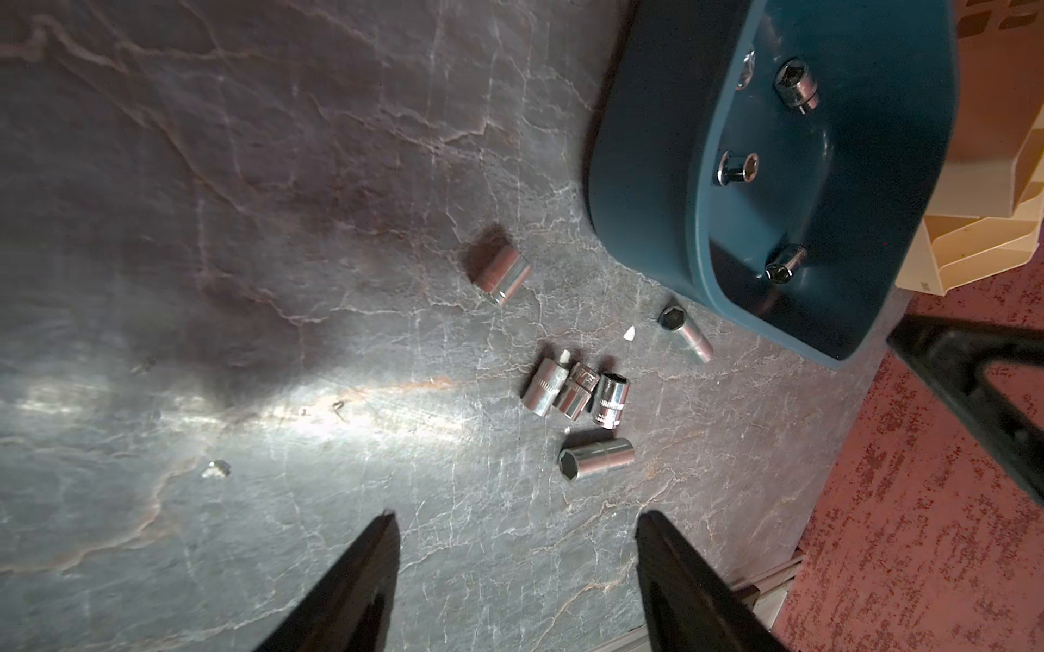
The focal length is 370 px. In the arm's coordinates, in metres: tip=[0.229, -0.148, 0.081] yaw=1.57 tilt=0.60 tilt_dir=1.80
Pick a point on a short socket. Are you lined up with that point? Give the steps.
Short socket: pixel (614, 386)
Spot straight below the gripper: (422, 403)
Offset right in the image: about 0.099 m
Offset up in the image: about -0.016 m (measured parallel to the ground, though from here the point appears above the landing spot)
Image right, in the arm's axes = (cos(yaw), sin(yaw)) = (cos(1.57), sin(1.57)) = (0.001, 1.000)
Image up, in the arm's axes = (-sin(yaw), cos(yaw)) = (-1.000, 0.001)
Move = offset right * image right + offset up * image up = 0.099 * (0.001, 1.000) + (-0.016) * (-1.000, 0.001) = (0.016, 0.099) m
Goal = tip + move = (0.229, -0.148) + (0.016, 0.099) = (0.245, -0.049) m
Distance to move = sqrt(0.016^2 + 0.099^2) = 0.100 m
Lined up (within 0.02 m)? 0.100 >= 0.02, so no
